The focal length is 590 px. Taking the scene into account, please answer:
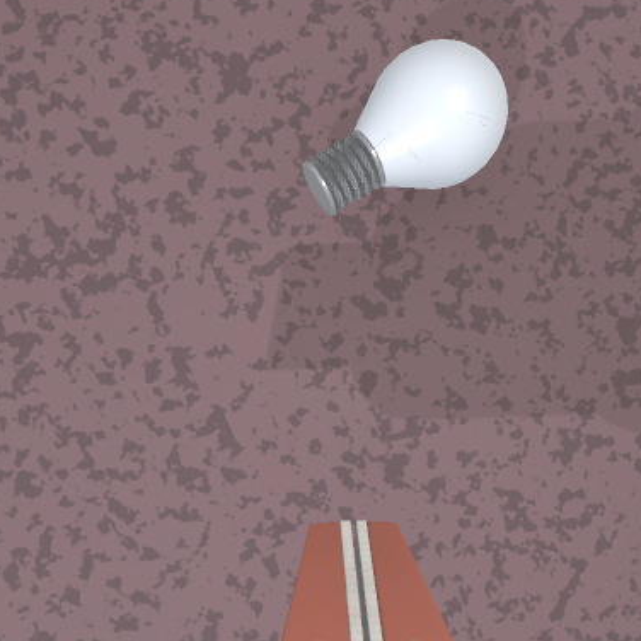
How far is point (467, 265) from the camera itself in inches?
6.08

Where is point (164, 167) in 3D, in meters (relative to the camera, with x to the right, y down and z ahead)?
(-0.040, -0.038, 0.152)

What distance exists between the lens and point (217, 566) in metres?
0.143

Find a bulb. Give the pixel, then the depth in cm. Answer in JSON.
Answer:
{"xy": [416, 127], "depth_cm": 12.8}

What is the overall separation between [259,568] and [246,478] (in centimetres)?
2.3

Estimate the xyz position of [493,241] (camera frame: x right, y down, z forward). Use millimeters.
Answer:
(44, -20, 155)

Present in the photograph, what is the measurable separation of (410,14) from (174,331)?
3.99 inches

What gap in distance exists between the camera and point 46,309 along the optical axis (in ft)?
0.481

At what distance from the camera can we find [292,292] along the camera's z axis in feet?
0.495

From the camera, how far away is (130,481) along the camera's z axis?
14.4 centimetres

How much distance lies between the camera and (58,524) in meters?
0.142

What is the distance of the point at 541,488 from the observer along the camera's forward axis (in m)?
0.150

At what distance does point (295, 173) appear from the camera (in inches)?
6.06

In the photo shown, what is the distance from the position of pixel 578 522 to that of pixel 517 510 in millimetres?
16

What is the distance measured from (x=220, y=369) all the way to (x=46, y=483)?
2.03 inches
